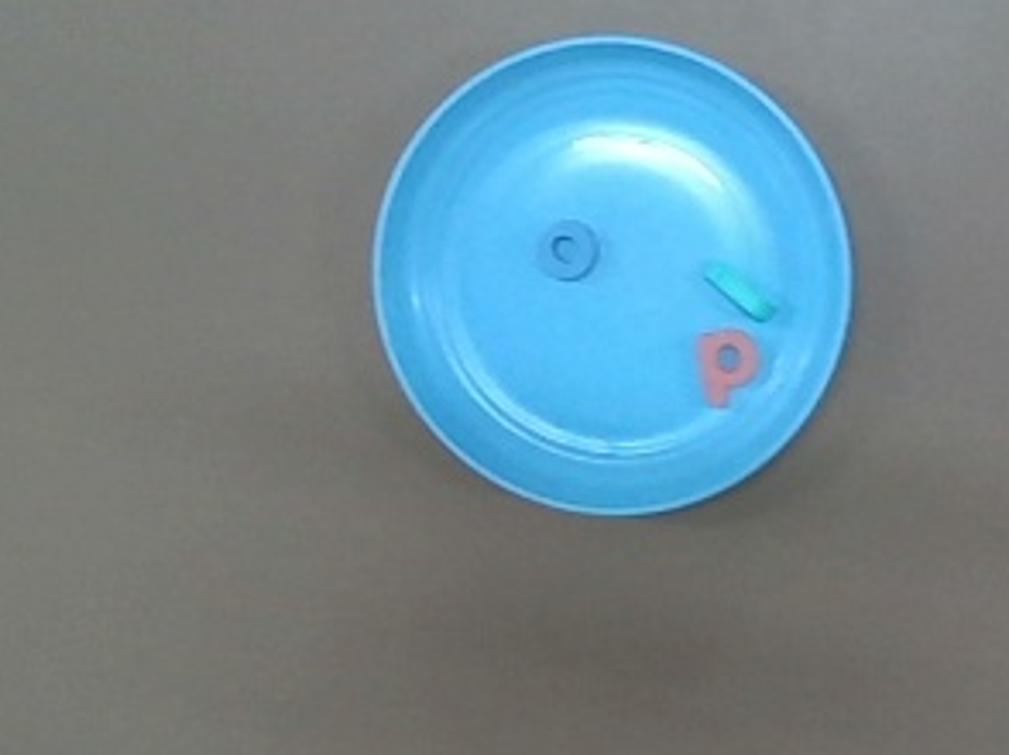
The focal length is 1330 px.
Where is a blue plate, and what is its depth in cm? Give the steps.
Location: (609, 228)
Edges: (375, 276), (849, 276)
Apparent span = 849 − 375 = 474 px
Physical span ≈ 19.7 cm
Distance = focal length × physical span / apparent span = 1330 × 19.7 / 474 = 55.3 cm
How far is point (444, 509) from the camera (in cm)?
59.9
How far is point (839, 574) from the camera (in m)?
0.59
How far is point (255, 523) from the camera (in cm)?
60.5
